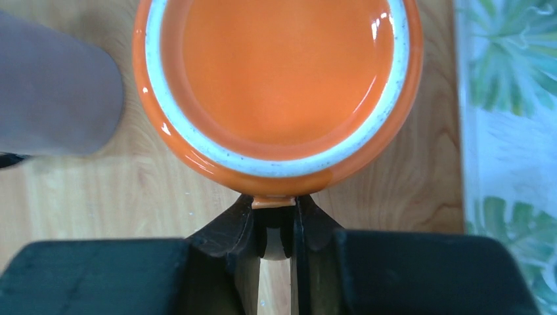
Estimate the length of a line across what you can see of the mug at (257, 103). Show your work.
Physical size ≈ 9.3 cm
Edges: (142, 103), (412, 103)
Size in pixels = 412 - 142 = 270 px
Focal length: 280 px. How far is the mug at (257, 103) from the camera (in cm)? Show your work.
Depth = focal length * physical size / size in pixels = 280 * 9.3 / 270 = 9.6 cm
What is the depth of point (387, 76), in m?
0.097
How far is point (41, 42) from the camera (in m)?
0.166
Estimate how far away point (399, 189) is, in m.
0.160
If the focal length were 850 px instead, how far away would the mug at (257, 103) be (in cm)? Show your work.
Depth = focal length * physical size / size in pixels = 850 * 9.3 / 270 = 29.3 cm
